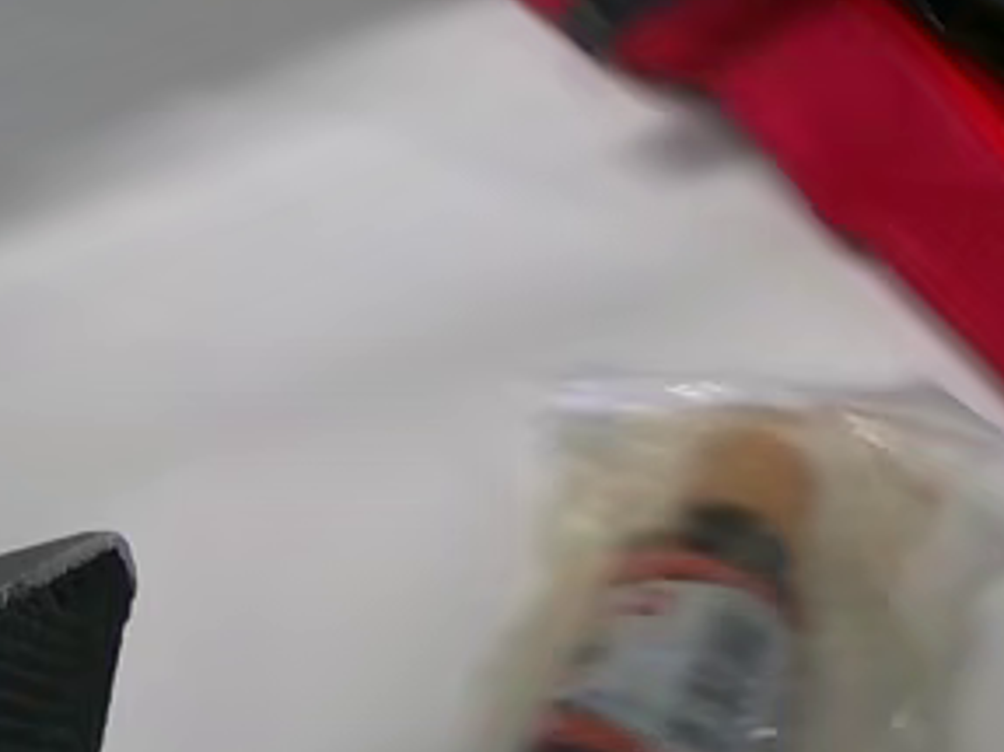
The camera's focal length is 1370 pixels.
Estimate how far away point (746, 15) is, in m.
0.242
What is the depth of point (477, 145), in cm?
23.9
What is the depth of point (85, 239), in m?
0.228
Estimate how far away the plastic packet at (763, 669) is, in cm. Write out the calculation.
Real size ≈ 5.4 cm
Endpoints: (522, 616), (949, 711)
Size in pixels = sqrt((949 - 522)^2 + (711 - 616)^2) = 437 px
Distance = focal length * real size / size in pixels = 1370 * 5.4 / 437 = 16.9 cm
